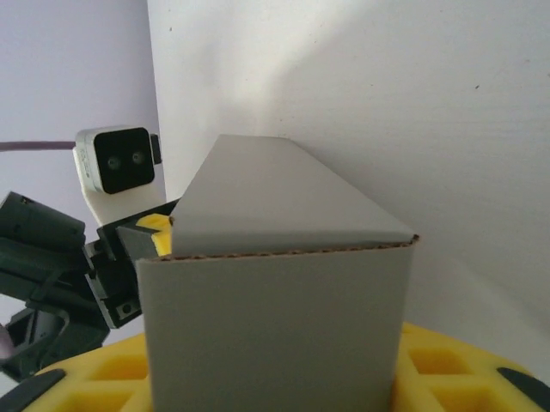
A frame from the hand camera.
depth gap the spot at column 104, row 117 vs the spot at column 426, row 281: 17.7 inches.
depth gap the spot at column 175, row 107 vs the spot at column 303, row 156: 11.8 inches.
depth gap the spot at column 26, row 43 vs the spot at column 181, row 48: 5.3 inches.
